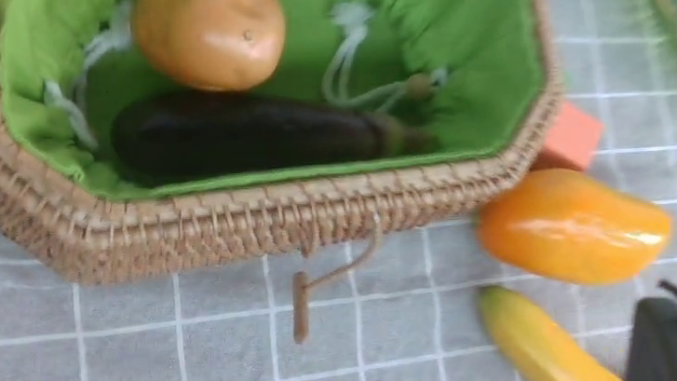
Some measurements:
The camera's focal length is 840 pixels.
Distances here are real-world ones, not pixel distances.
The straight-line distance between pixel (465,154) and pixel (46,275) is 21.8cm.
The distance from the camera to pixel (587,129) comes out to 50.7cm.
Pixel (465,154) lies at roughly 38.2cm from the camera.
The straight-line distance between pixel (303,101) and pixel (251,241) is 9.7cm.
